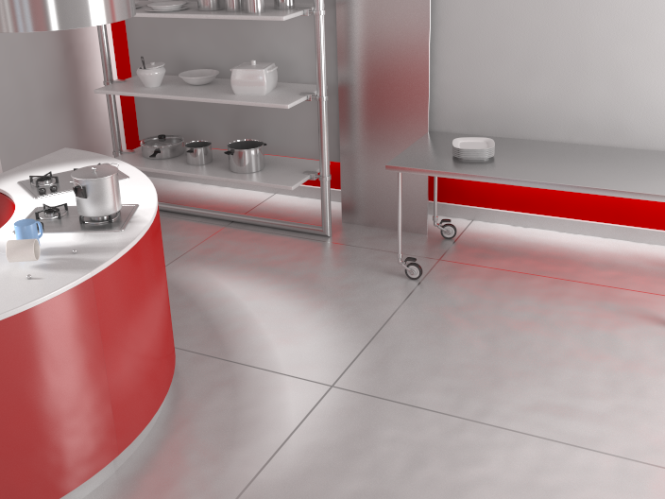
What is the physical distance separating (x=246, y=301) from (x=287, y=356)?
0.66 meters

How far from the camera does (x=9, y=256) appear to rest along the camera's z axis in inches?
115

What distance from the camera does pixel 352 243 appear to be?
5.32 m

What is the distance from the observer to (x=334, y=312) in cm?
448

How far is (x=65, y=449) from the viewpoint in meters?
2.97

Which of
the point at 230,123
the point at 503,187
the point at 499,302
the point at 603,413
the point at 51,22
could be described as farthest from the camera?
the point at 230,123

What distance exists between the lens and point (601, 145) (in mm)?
4800

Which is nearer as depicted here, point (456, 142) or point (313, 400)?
point (313, 400)

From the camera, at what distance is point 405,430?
3507 mm

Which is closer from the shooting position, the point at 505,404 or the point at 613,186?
the point at 505,404

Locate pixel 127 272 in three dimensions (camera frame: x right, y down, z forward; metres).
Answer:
(-0.78, 0.09, 3.14)

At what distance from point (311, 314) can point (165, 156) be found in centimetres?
190

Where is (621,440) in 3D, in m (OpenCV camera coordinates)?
(1.14, 0.76, 3.42)

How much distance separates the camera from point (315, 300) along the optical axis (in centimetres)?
461

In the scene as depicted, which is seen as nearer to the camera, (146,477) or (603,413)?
(146,477)

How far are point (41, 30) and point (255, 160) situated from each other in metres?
2.40

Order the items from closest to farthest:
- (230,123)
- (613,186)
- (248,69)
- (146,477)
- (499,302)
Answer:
(146,477) < (613,186) < (499,302) < (248,69) < (230,123)

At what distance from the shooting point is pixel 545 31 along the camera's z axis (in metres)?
4.69

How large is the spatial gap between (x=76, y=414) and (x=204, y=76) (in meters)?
3.16

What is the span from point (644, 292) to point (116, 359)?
114 inches

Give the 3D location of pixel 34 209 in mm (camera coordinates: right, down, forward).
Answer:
(-1272, -171, 3506)

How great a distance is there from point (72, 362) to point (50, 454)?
33cm

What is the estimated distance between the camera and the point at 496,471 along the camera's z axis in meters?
3.26
